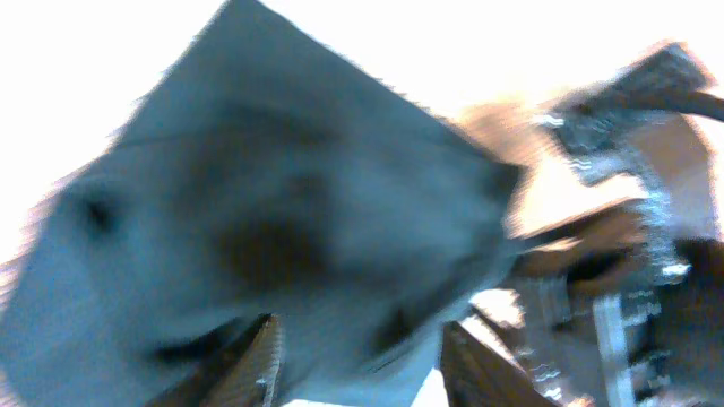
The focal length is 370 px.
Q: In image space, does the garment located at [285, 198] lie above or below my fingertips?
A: above
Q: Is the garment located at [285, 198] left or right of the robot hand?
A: left
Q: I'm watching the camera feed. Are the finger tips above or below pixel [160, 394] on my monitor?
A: above
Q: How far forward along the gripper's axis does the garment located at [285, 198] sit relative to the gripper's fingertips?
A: 125 mm
